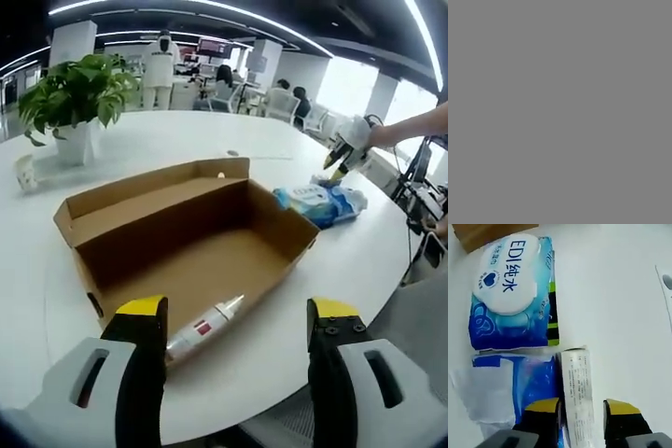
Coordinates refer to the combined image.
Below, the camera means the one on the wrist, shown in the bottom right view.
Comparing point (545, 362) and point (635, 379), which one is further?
point (635, 379)

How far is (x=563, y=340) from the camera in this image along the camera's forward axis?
0.19 metres

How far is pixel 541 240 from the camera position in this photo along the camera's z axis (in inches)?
5.96

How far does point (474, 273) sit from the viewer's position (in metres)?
0.19

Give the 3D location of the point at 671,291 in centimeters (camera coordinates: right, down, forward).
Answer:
(24.3, -10.0, 22.8)

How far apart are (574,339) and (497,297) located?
0.383 ft

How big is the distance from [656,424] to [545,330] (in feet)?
0.89

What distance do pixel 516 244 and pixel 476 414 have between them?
195 millimetres

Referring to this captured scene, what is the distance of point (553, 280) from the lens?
19.9 cm

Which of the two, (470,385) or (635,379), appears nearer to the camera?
(470,385)

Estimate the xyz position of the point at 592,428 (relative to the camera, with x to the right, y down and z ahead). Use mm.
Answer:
(31, 101, 126)

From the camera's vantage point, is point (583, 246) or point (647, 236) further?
point (647, 236)

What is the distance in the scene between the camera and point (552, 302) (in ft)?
0.64

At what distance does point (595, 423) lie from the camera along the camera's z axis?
0.597 ft

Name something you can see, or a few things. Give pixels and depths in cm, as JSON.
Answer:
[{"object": "wipes pack", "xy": [511, 293], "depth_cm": 12.7}, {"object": "narrow white carton", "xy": [578, 399], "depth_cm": 12.7}]

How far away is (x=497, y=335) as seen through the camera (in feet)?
0.45

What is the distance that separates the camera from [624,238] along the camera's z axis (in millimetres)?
232

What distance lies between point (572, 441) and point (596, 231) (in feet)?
1.17
